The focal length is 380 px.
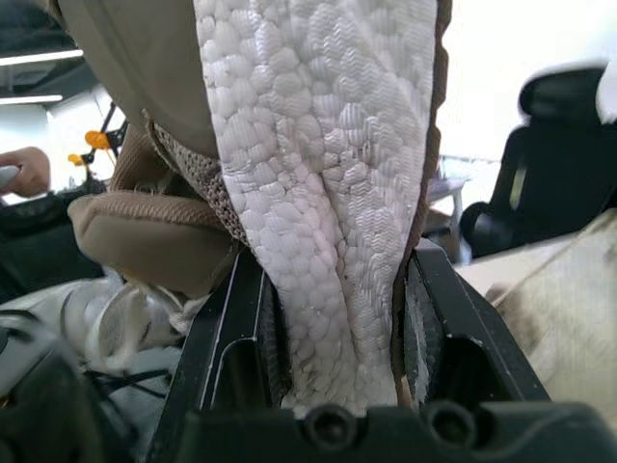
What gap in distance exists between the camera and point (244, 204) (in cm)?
6.6

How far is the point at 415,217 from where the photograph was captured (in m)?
0.073

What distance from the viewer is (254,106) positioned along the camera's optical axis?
0.199 feet

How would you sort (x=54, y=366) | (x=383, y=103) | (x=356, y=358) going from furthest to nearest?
(x=54, y=366), (x=356, y=358), (x=383, y=103)

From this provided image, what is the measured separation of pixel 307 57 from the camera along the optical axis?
0.060m

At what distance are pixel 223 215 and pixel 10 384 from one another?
242 millimetres

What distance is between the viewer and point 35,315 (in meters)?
0.265

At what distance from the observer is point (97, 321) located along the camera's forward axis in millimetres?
297

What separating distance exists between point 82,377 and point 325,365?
0.906 feet

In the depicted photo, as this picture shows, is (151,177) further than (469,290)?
Yes

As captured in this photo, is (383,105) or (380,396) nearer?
(383,105)

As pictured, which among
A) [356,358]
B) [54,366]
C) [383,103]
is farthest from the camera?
[54,366]

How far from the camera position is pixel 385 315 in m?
0.079

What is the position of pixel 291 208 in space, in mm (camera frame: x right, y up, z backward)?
(-3, 4, -66)

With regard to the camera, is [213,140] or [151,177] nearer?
[213,140]

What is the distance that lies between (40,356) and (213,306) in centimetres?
25.4

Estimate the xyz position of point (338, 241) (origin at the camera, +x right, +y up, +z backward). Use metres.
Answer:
(0.006, -0.002, -0.073)

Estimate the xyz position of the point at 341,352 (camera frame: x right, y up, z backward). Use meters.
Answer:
(0.007, -0.026, -0.081)

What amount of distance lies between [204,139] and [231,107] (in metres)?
0.012

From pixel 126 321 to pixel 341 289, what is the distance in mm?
292

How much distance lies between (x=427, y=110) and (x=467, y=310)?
0.118 feet

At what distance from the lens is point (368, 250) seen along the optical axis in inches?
2.84

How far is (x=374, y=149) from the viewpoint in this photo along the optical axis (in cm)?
6.5
